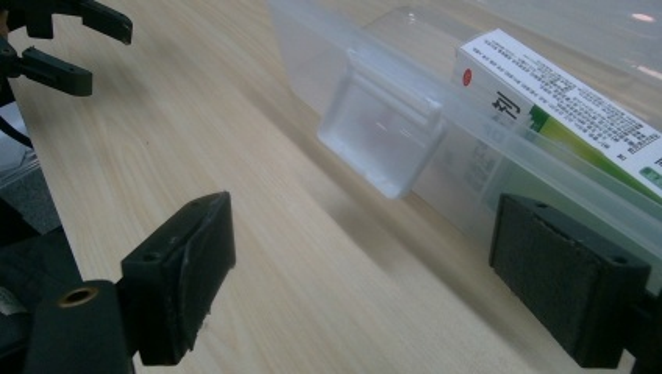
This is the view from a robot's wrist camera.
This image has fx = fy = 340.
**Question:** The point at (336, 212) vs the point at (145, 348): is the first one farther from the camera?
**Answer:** Yes.

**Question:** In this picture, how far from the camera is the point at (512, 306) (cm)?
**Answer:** 19.6

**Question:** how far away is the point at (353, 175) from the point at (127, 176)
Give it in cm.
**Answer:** 18.5

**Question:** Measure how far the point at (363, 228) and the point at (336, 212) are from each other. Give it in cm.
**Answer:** 2.2

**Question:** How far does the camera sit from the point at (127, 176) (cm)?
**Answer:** 27.6

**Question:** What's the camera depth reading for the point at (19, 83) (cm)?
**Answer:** 35.9

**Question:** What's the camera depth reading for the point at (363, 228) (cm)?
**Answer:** 23.1

